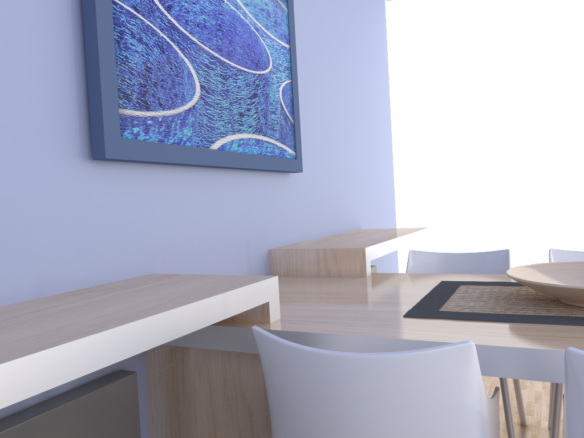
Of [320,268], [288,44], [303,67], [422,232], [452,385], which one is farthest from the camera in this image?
[422,232]

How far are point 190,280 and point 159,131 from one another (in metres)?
0.49

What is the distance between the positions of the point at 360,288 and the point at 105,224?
35.5 inches

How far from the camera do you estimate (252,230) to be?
86.3 inches

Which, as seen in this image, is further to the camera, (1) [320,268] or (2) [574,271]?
(1) [320,268]

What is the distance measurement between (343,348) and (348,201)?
2.09 meters

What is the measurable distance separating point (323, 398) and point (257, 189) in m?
1.40

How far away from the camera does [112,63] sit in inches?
55.9

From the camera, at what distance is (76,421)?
1.26 meters

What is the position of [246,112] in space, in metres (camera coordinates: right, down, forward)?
(-0.18, -0.43, 2.05)

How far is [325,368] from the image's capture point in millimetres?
917

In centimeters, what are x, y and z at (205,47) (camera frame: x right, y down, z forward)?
(-31, -62, 182)

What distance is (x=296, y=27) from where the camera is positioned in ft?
8.73

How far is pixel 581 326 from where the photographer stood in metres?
1.17

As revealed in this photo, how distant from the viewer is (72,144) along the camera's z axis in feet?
4.51

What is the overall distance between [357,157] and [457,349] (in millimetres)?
2673

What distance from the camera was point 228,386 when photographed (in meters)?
1.45

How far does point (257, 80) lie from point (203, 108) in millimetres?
430

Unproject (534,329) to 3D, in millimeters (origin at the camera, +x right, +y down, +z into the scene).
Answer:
(559, 256, 1168)

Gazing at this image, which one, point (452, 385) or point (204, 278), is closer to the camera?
point (452, 385)

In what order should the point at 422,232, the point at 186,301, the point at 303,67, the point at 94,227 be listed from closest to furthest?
1. the point at 186,301
2. the point at 94,227
3. the point at 303,67
4. the point at 422,232

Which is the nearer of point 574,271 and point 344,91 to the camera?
point 574,271

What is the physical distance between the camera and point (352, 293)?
68.7 inches
